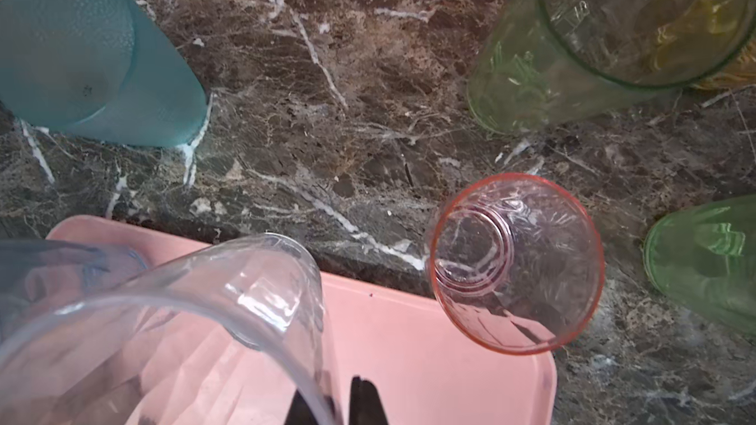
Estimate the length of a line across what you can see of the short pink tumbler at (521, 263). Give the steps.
Physical span ≈ 11.2 cm
Edges: (430, 263), (604, 263)
Apparent span = 604 - 430 = 174 px
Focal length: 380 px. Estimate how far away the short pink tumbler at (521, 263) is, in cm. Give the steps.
Depth = focal length * physical span / apparent span = 380 * 11.2 / 174 = 24.5 cm
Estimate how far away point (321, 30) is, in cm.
29.5
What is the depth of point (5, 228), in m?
0.30
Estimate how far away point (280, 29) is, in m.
0.30
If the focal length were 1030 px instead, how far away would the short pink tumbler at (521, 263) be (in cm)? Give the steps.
Depth = focal length * physical span / apparent span = 1030 * 11.2 / 174 = 66.3 cm
